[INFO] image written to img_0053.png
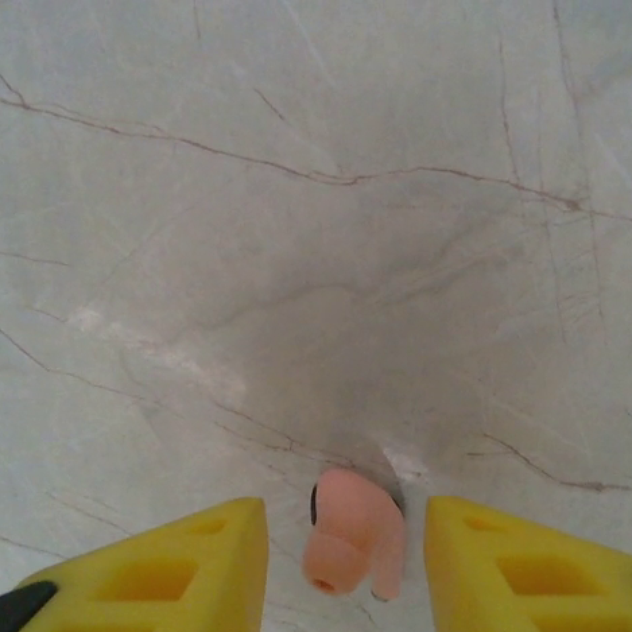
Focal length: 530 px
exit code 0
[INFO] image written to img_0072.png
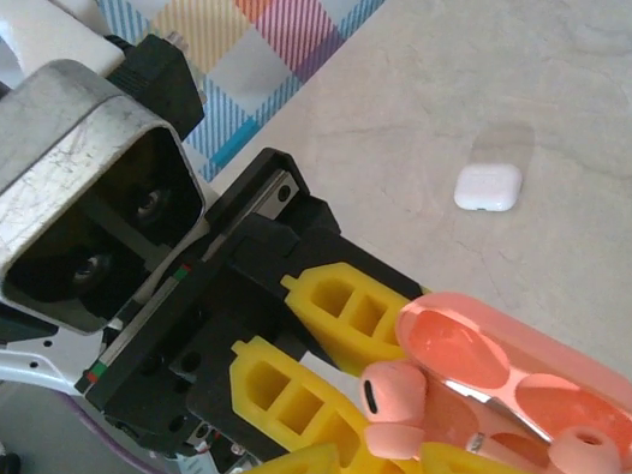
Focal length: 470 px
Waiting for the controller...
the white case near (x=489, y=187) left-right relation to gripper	right
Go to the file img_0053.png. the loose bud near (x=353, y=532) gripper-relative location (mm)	right: 2, down: 6, forward: 4
